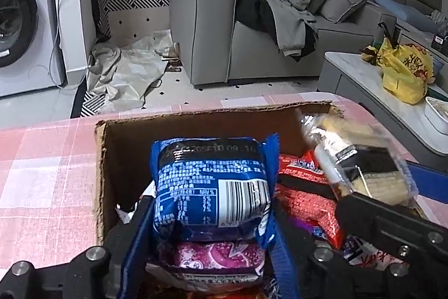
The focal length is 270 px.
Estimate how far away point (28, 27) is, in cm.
118.5
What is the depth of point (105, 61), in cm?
176.9
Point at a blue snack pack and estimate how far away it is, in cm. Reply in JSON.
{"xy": [210, 188], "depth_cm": 10.5}
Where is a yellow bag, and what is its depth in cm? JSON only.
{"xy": [403, 66], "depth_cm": 88.3}
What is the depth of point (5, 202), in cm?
29.3
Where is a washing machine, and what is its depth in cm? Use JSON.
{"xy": [3, 15], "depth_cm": 110.1}
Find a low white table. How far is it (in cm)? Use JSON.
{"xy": [412, 122], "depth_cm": 81.5}
